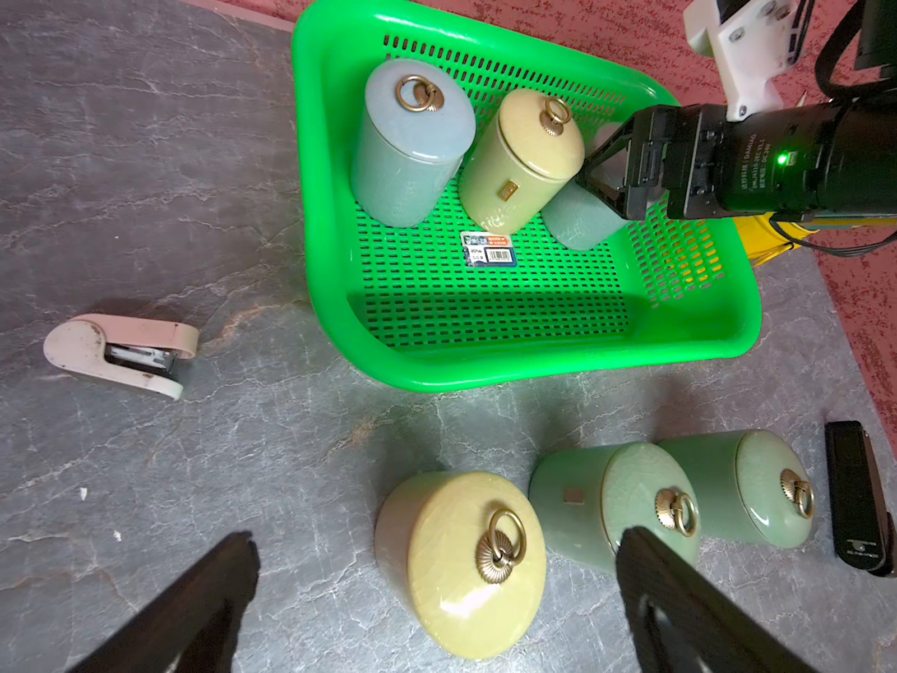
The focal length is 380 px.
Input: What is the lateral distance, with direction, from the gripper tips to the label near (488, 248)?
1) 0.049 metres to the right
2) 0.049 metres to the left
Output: 1)
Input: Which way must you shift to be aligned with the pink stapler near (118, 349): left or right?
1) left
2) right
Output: 1)
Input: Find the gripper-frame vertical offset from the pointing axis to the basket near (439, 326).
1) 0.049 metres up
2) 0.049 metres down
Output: 2)
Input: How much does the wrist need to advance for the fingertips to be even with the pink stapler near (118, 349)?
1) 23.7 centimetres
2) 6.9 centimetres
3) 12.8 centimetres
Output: 3)
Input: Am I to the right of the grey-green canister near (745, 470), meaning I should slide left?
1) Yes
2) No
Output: 2)
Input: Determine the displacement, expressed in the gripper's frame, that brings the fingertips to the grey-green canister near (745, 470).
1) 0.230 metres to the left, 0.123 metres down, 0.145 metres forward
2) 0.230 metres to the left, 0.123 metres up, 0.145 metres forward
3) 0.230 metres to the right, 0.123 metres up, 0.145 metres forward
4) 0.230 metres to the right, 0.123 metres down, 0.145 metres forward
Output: 4)
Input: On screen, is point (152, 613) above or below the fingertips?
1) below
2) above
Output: 1)
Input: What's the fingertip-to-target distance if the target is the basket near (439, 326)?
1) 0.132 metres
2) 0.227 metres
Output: 2)
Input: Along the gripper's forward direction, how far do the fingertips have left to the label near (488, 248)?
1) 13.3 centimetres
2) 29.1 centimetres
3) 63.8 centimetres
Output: 2)
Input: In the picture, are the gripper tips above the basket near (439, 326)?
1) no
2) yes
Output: 1)
